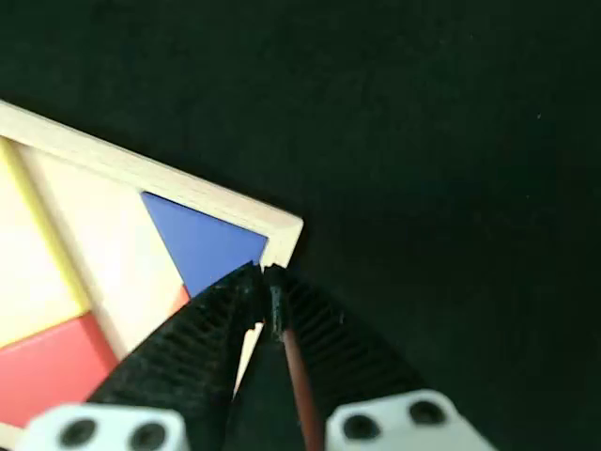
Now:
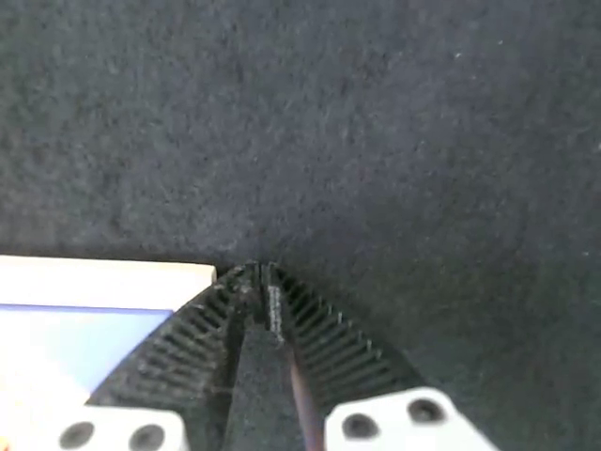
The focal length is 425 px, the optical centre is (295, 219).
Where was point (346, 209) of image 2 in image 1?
[357, 149]
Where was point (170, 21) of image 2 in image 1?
out of view
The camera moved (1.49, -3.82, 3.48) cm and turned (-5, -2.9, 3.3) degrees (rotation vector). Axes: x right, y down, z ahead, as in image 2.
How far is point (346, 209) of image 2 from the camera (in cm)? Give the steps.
Match in image 1: (357, 149)
Lens distortion: small
With the camera's turn undone = (357, 149) rotated by (5, 2.9, -3.3) degrees = (375, 105)
Parallax in y = 105 - 209 = -104 px
Pixels from centre = 105 - 219 = -114 px
Depth = (focal length × move down - pixels from centre × move ahead) / parallax = (425 × (-3.82) - (-114) × 3.48) / (-104) = (-1623.5 - (-396.72)) / (-104) = -1226.78 / (-104) = 11.8 cm
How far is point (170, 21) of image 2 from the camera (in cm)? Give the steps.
Match in image 1: out of view, so can't triangulate
Depth by eye ≈ 10.8 cm
